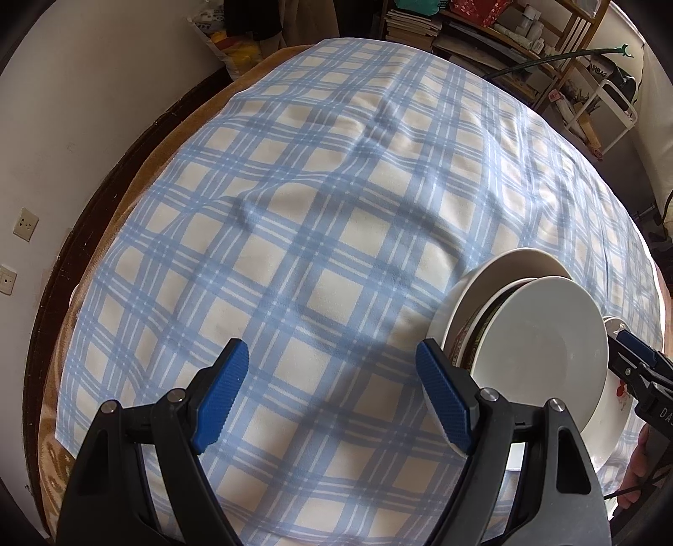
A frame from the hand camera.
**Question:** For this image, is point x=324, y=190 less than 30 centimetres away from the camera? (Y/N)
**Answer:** Y.

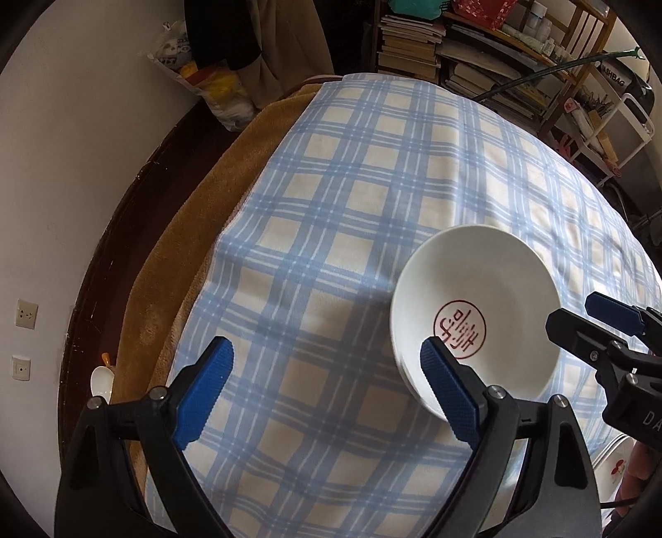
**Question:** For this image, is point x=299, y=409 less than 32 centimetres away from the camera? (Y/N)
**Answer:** Y.

